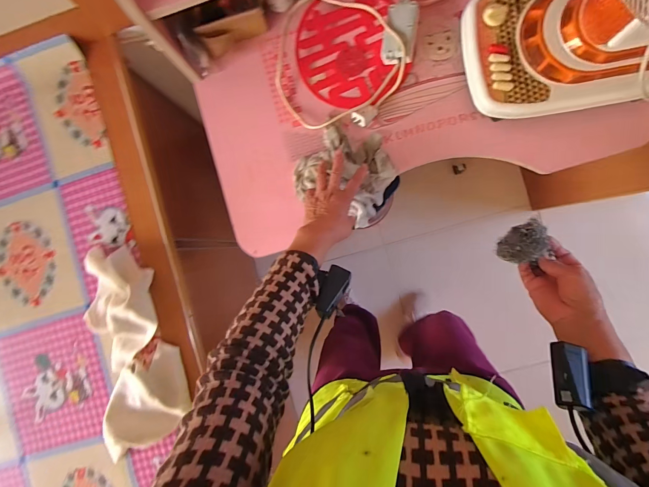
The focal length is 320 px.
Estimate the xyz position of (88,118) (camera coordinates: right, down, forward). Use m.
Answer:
(-0.496, -0.263, 0.675)

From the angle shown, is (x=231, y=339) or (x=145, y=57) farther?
(x=145, y=57)

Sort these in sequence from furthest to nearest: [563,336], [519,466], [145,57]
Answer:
[145,57] > [563,336] > [519,466]

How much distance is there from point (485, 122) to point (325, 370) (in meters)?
0.605

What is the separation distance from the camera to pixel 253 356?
327 millimetres

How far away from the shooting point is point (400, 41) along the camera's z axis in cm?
56.8

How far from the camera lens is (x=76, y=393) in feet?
2.217

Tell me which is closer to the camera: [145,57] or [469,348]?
[469,348]

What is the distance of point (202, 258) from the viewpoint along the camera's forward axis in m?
0.759

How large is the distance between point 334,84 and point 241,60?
0.191m

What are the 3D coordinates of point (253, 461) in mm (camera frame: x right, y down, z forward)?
(-56, 170, 250)

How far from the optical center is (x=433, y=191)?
137.5 centimetres

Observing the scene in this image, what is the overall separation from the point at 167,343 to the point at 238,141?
0.439 meters

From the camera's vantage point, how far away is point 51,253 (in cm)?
68.9

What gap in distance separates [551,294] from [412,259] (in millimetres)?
901

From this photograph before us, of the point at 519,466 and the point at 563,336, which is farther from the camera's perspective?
the point at 563,336

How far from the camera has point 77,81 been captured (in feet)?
2.198

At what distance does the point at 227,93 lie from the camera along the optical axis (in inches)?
25.13

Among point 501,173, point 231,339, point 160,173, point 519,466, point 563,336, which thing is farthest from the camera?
point 501,173

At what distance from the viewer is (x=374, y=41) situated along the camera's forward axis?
61.4 centimetres

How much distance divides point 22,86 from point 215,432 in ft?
2.811

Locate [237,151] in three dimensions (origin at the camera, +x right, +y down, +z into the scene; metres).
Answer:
(-0.172, -0.182, 0.636)

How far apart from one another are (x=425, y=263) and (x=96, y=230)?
1.138 m
